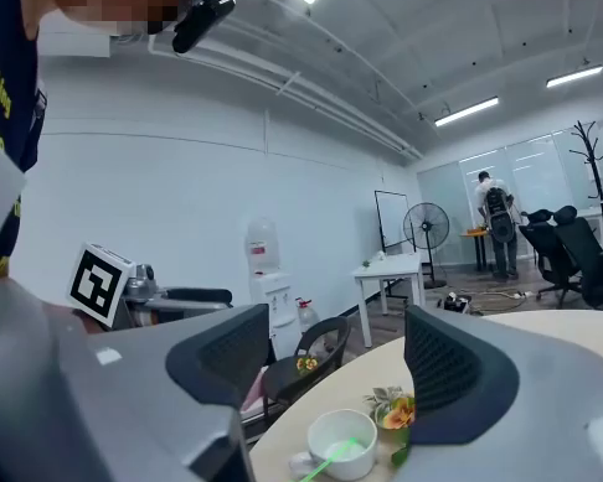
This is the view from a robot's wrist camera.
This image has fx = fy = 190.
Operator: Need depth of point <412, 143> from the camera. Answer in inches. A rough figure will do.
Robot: 149 inches
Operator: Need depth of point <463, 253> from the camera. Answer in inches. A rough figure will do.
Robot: 130 inches
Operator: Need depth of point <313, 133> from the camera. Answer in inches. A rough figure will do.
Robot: 94 inches
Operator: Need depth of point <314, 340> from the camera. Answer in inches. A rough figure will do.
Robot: 46 inches
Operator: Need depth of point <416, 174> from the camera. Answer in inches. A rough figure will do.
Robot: 154 inches
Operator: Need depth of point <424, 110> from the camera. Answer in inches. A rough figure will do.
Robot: 114 inches
